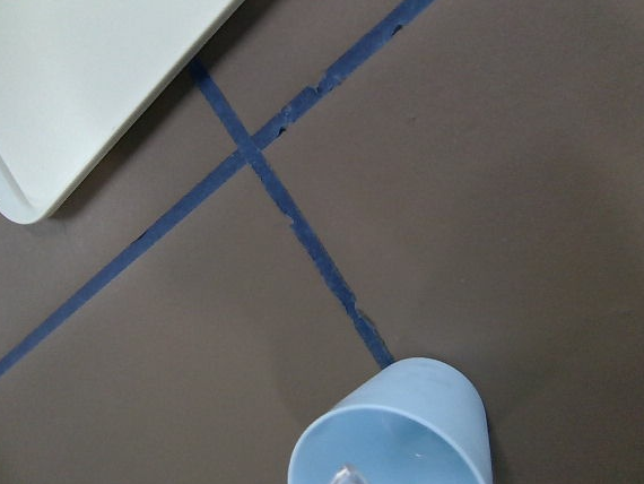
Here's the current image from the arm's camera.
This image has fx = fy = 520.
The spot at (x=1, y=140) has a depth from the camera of three hundred fifty-two millimetres.
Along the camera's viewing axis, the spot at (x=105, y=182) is three hundred twenty-four millimetres out.
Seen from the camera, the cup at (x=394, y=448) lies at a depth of two hundred fifty-two millimetres.
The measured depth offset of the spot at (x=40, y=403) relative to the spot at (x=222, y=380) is sixty-six millimetres.
